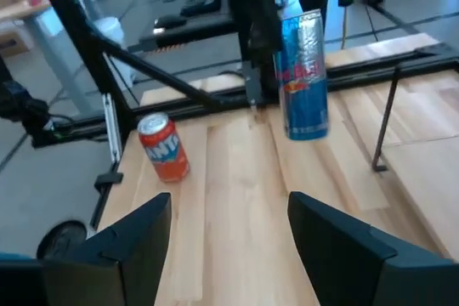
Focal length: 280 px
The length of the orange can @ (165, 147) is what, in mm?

It measures roughly 132 millimeters.

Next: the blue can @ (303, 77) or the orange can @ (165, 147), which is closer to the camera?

That's the blue can.

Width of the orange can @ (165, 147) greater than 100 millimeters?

No.

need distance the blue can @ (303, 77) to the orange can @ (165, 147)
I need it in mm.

They're about 252 millimeters apart.

